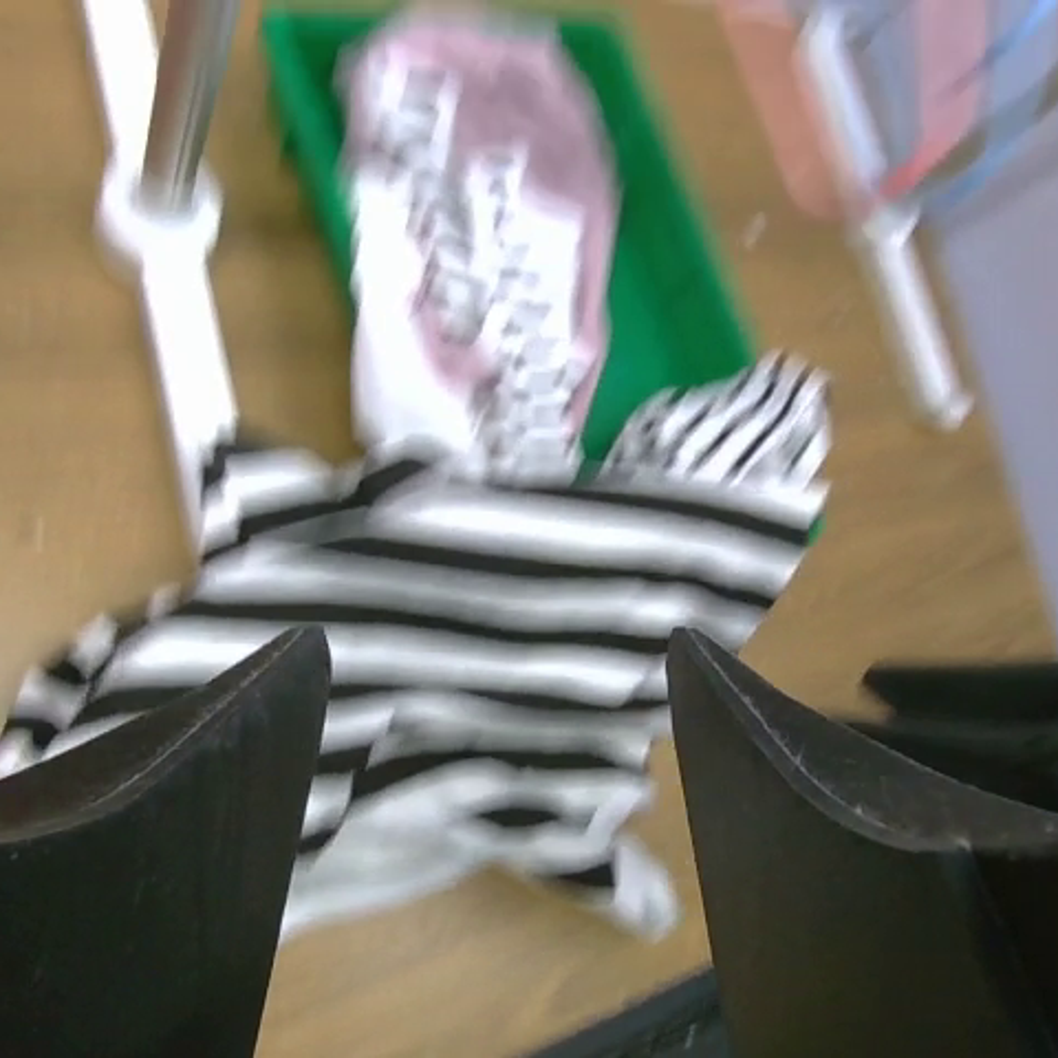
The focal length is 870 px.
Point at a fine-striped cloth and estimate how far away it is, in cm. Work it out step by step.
Position in the image: (499, 618)
Opposite edges: (386, 905), (419, 457)
Apparent span = √((419 - 386)² + (905 - 457)²) = 449 px
Physical span ≈ 22.1 cm
Distance = focal length · physical span / apparent span = 870 · 22.1 / 449 = 42.8 cm
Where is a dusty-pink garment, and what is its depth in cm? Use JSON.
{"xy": [523, 100], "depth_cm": 50.2}
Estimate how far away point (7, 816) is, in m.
0.07
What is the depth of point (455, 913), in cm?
44.1
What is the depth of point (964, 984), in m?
0.05
